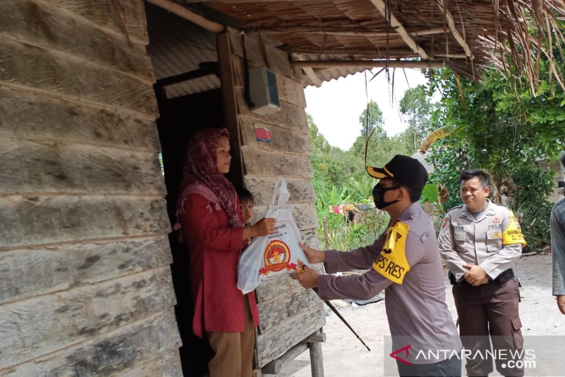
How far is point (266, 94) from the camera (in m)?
3.547
